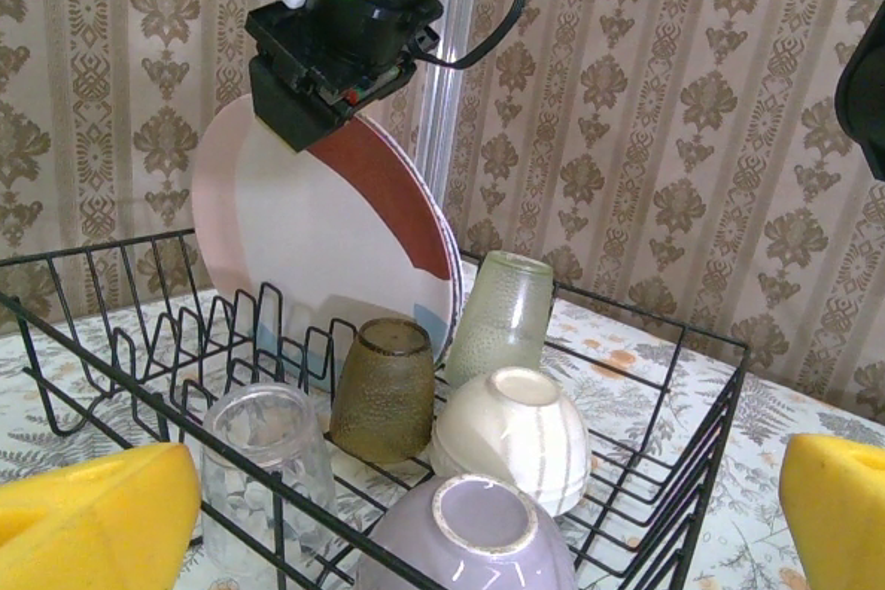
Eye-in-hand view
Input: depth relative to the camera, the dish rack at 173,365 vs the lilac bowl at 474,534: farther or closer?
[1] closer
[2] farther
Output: [2] farther
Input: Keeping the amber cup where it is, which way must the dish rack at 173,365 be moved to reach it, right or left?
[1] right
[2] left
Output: [1] right
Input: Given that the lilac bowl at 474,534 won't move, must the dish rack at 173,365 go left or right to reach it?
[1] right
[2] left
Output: [1] right
